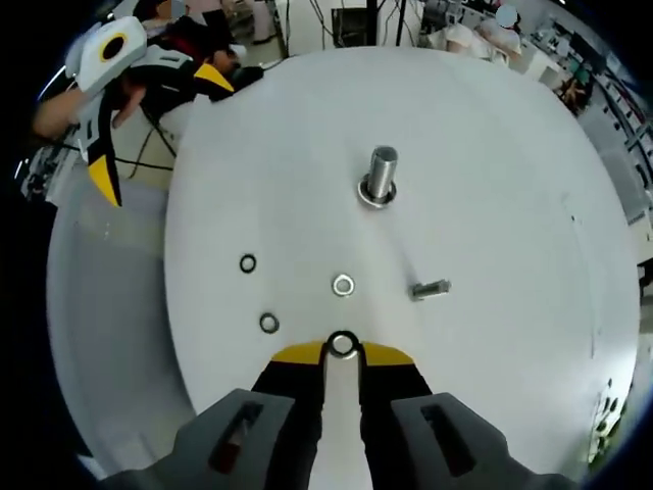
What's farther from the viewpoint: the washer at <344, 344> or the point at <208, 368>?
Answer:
the point at <208, 368>
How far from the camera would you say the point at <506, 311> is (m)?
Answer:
0.161 metres
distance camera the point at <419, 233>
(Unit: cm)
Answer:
18.9 centimetres
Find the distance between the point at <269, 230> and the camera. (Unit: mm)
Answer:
200 millimetres
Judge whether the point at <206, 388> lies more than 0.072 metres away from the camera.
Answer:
yes
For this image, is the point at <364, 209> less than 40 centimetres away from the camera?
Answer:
yes
